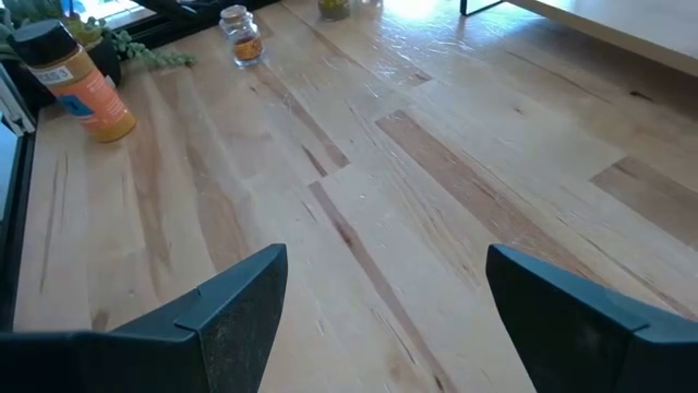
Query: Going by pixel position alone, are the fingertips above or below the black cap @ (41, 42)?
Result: In the image, the fingertips are below the black cap @ (41, 42).
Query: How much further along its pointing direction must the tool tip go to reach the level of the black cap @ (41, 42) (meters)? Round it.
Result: Approximately 0.24 m.
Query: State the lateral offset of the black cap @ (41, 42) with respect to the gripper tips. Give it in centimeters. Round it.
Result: Roughly 28 cm to the left for the black cap @ (41, 42).
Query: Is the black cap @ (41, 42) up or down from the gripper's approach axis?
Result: In the gripper frame, pointing straight at the black cap @ (41, 42) requires the gripper to move up.
